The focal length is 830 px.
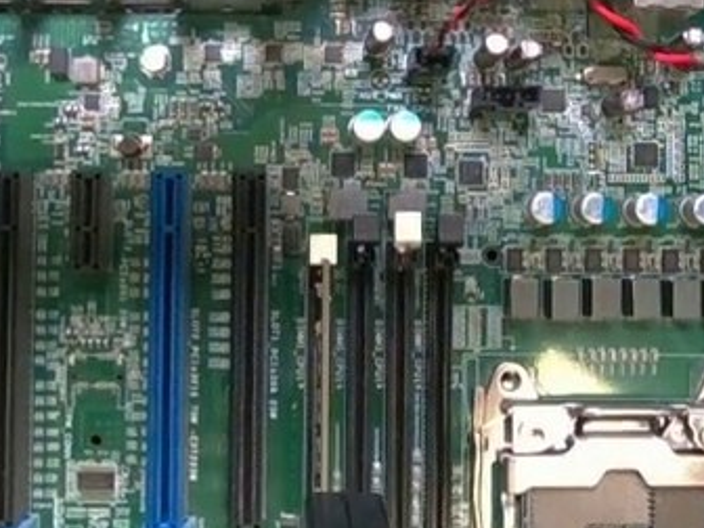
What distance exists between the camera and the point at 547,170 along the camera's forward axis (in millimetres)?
221

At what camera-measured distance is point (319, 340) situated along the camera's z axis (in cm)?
21.3

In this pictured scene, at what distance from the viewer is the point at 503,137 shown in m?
0.220

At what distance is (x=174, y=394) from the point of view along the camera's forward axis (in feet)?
0.671

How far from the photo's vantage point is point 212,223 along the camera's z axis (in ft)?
0.703

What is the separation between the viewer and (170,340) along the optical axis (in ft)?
0.683

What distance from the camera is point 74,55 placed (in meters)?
0.210

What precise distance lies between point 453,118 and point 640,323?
0.073m

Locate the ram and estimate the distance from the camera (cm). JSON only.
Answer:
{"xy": [323, 367], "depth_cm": 21.5}

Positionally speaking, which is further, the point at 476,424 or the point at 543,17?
the point at 543,17

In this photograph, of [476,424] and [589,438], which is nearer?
[476,424]

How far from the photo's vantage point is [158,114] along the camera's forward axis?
21.2 cm

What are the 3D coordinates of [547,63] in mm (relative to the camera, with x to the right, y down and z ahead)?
(52, -53, 220)

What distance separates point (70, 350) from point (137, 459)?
3.3 centimetres

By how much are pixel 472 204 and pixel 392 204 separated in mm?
22

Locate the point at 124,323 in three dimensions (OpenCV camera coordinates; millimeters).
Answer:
(-59, 15, 213)

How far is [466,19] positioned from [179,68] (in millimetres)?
77
